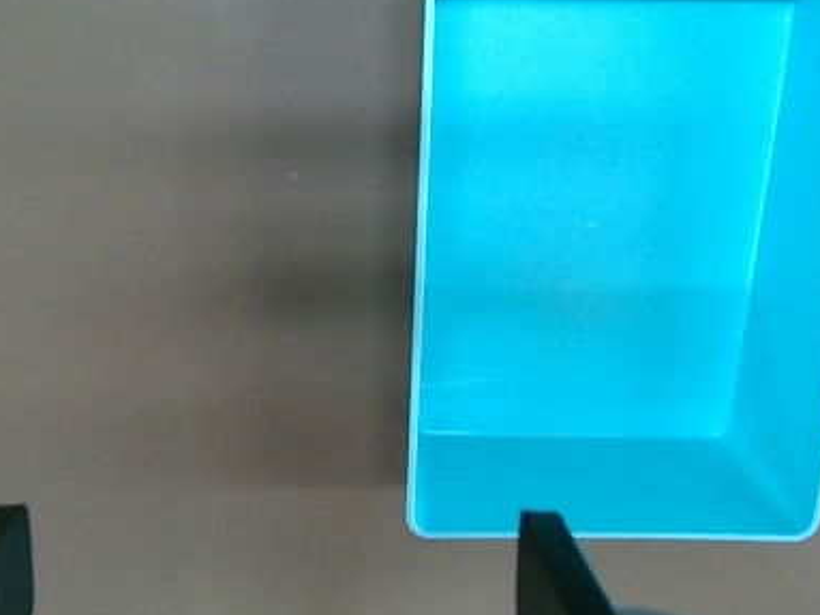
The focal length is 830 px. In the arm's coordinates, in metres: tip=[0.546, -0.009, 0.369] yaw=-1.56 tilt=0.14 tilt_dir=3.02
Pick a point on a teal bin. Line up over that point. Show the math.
Teal bin: at (662, 142)
Spot straight below the gripper: (324, 179)
Error right in the picture ≈ 0.212 m
Error up in the picture ≈ 0.022 m
Picture right, in the arm's axes = (cos(yaw), sin(yaw)) = (cos(-1.56), sin(-1.56)) = (0.011, -1.000)
Picture up, in the arm's axes = (-sin(yaw), cos(yaw)) = (1.000, 0.011)
Move = error right × picture right + error up × picture up = 0.212 × (0.011, -1.000) + 0.022 × (1.000, 0.011) = (0.024, -0.212) m
Goal = tip + move = (0.546, -0.009) + (0.024, -0.212) = (0.570, -0.221) m
Distance to move = √(0.024² + (-0.212)²) = 0.213 m
Lined up to begin with (within 0.02 m)? 0.213 ≥ 0.02, so no
